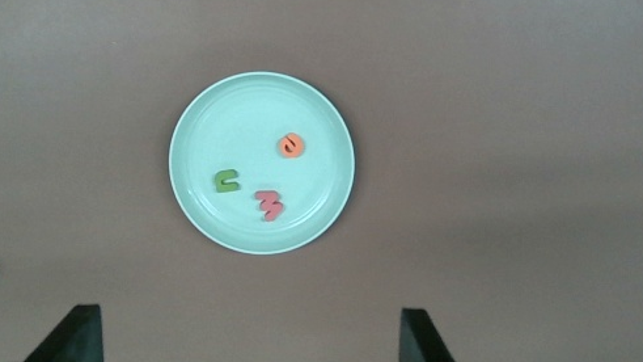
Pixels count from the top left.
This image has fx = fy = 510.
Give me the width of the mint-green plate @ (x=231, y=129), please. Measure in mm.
199 mm
